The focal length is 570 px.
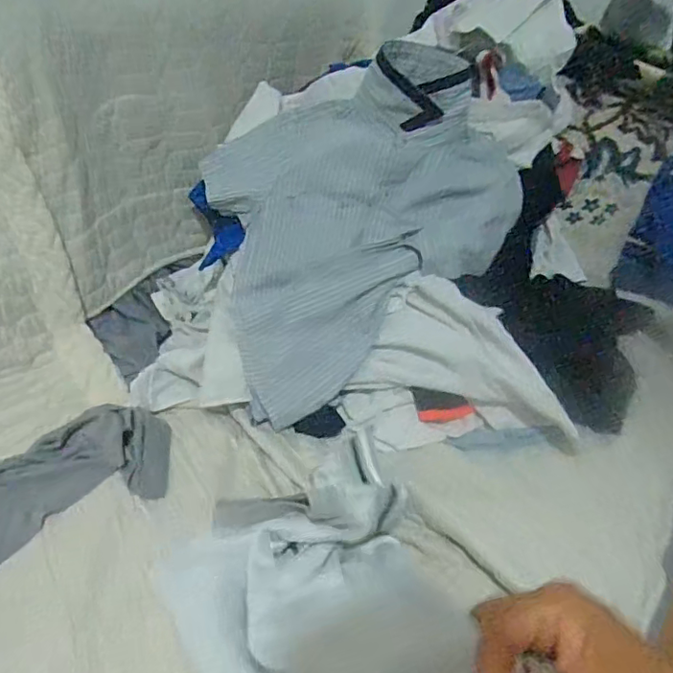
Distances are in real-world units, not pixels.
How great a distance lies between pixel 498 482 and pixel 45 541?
448mm

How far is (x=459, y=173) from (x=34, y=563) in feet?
1.997

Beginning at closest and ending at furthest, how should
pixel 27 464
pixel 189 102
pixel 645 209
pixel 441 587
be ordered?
pixel 441 587 → pixel 27 464 → pixel 189 102 → pixel 645 209

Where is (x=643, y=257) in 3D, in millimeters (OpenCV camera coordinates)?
(471, -121, 870)

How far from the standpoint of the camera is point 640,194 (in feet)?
2.718

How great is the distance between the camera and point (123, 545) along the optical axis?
0.520 meters

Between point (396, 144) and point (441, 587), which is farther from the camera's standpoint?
point (396, 144)

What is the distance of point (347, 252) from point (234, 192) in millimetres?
161

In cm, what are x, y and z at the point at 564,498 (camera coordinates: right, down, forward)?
(24.1, 17.2, 60.0)

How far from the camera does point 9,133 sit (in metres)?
0.592

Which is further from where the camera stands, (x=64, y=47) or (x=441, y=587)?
(x=64, y=47)

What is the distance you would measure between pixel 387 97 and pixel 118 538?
56.3 cm

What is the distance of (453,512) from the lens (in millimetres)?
563

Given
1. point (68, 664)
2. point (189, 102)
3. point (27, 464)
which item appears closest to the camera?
point (68, 664)

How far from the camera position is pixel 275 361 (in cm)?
65.8

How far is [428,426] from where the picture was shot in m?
0.682

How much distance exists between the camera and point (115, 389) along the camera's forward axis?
0.651m

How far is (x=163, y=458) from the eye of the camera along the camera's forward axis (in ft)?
1.983

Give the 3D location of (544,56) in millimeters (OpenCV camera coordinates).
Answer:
(319, -431, 873)

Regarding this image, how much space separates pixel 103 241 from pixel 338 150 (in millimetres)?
311

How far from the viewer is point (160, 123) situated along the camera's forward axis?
2.400 feet

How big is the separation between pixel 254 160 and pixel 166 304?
237mm

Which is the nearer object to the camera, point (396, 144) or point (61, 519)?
point (61, 519)
